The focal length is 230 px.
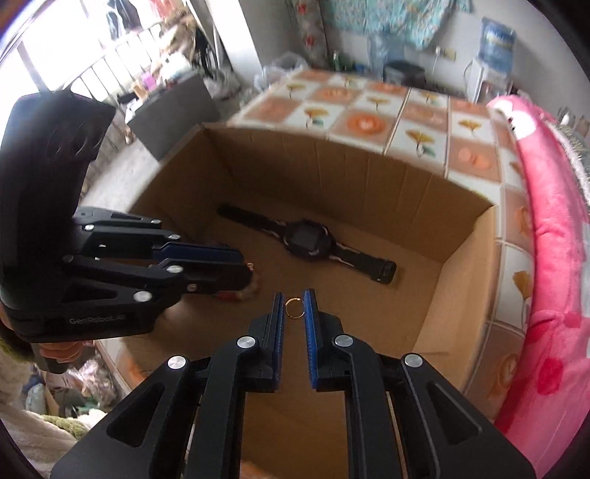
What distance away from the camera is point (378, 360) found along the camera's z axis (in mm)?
67

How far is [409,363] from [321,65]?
1.948m

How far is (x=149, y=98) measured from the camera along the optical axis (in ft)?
3.249

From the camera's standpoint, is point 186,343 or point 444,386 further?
point 186,343

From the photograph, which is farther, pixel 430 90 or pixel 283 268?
pixel 430 90

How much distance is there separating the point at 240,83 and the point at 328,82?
1.462 metres

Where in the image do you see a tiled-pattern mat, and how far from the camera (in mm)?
(405, 106), 358 mm

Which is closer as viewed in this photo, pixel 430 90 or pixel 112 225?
pixel 112 225

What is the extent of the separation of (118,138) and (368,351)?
106.72 inches

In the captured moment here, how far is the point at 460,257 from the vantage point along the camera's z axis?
15.9cm

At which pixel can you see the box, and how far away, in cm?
[461, 250], 16.3 cm

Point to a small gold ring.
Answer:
[293, 307]

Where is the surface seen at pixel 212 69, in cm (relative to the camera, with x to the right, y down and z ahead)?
(-65.7, -142.8, 137.7)

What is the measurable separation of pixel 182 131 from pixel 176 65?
542mm

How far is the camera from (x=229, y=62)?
1.306 m

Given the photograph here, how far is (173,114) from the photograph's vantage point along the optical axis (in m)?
1.127

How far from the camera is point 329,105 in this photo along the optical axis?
1.278 feet

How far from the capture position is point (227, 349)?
0.234 feet

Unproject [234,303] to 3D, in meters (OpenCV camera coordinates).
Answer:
(-0.065, 0.068, 0.242)

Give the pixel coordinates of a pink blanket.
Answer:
[545, 239]

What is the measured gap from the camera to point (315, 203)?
0.826 ft
